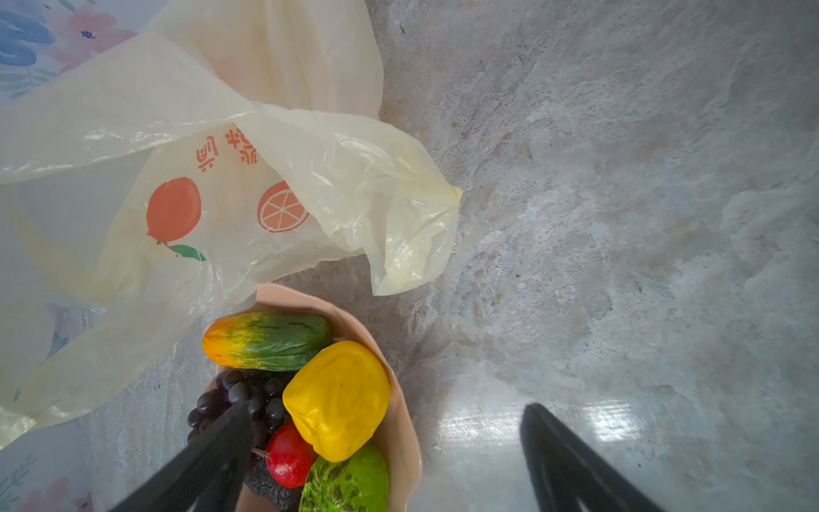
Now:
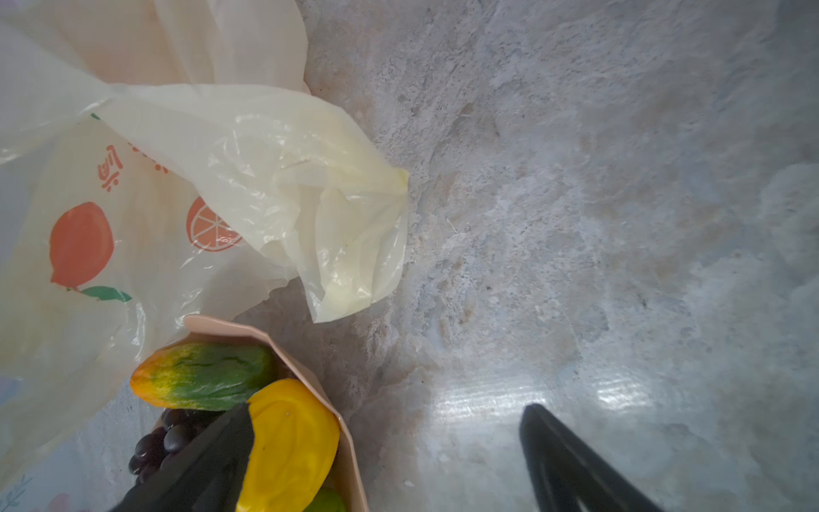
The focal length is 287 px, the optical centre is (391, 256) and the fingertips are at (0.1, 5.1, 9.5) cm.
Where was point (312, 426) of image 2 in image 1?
[373, 375]
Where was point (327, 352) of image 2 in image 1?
[371, 330]
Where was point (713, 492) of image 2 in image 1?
[692, 440]
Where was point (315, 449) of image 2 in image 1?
[377, 392]
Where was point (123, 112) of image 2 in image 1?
[254, 122]
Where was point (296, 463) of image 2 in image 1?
[364, 399]
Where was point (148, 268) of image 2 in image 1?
[223, 237]
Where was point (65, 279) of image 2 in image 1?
[158, 235]
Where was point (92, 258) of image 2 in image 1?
[182, 221]
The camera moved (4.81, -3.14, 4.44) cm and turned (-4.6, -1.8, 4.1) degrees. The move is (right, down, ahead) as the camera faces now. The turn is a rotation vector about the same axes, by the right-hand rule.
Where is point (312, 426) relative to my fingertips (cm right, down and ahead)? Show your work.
In image 1: (373, 375)
Lens distortion: small
Without the rotation = (373, 375) rotated by (4.6, 1.8, -4.1) degrees = (390, 349)
Parallax in x = 390 - 312 = 78 px
Pixels from centre = 390 - 391 = -1 px
Depth = (focal length * move right - pixels from centre * move ahead) / parallax = (287 * 4.81 - (-1) * 4.44) / 78 = (1380.47 - (-4.44)) / 78 = 1384.91 / 78 = 17.8 cm
Right of the camera ~ -4.9 cm
Down from the camera ~ 9.9 cm
Offset = (right, down, depth) - fingertips = (-4.9, 9.9, 17.8) - (0.1, 5.1, 9.5) = (-5.0, 4.8, 8.3) cm
Between the fingers? no
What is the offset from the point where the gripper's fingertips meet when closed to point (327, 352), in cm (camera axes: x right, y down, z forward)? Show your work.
In image 1: (371, 330)
Lens distortion: small
Without the rotation = (371, 330) rotated by (4.6, 1.8, -4.1) degrees = (385, 307)
Parallax in x = 385 - 327 = 58 px
Pixels from centre = 385 - 391 = -6 px
Depth = (focal length * move right - pixels from centre * move ahead) / parallax = (287 * 4.81 - (-6) * 4.44) / 58 = (1380.47 - (-26.64)) / 58 = 1407.11 / 58 = 24.3 cm
Right of the camera ~ -5.4 cm
Down from the camera ~ 7.6 cm
Offset = (right, down, depth) - fingertips = (-5.4, 7.6, 24.3) - (0.1, 5.1, 9.5) = (-5.5, 2.5, 14.8) cm
Between the fingers? no
